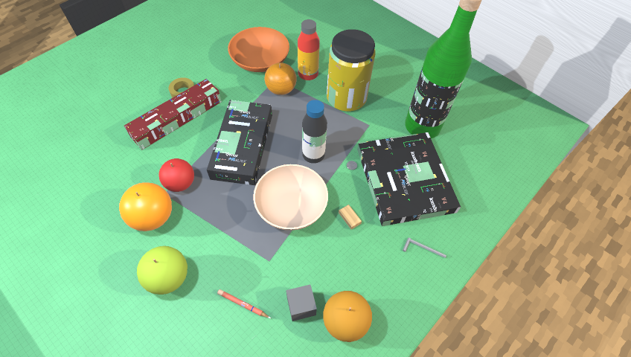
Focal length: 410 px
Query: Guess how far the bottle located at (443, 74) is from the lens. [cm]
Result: 70.1 centimetres
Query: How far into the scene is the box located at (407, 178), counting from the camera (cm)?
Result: 76.9 centimetres
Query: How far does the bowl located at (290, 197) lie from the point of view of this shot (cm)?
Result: 76.4 centimetres
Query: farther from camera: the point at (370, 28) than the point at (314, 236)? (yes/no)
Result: yes
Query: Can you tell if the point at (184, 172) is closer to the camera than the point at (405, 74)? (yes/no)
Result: yes
